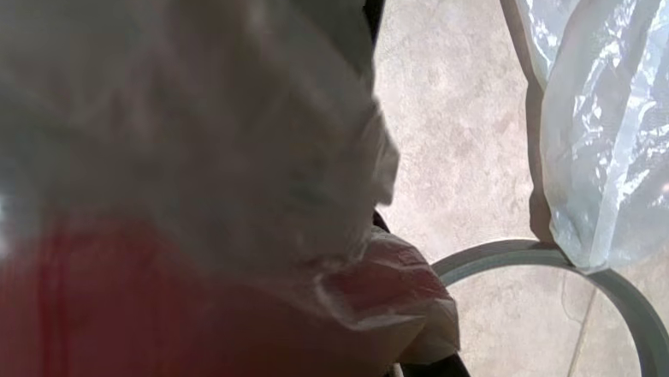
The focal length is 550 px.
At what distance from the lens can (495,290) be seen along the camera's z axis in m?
0.387

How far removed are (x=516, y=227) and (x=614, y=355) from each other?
0.425 feet

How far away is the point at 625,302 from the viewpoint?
0.400m

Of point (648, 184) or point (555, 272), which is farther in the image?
point (555, 272)

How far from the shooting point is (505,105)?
14.71 inches

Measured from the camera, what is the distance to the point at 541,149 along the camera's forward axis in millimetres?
367

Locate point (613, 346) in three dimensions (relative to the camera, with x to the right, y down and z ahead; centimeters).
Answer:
(20.4, 11.6, 41.1)

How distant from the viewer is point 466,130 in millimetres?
370

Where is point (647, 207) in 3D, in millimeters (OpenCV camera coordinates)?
(178, 12, 330)

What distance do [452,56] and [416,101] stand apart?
3.6 cm

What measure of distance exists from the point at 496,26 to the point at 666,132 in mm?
116

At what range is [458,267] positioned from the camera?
0.377m

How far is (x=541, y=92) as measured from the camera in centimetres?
37.7

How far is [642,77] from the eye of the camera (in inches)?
12.70

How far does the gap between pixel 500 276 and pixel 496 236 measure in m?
0.029

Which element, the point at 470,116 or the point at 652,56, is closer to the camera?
the point at 652,56

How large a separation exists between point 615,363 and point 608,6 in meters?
0.252

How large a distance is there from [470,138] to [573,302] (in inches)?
5.63

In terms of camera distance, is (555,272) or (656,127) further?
(555,272)

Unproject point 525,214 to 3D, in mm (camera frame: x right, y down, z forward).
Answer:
(129, 19, 386)

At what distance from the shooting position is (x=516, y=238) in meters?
0.385
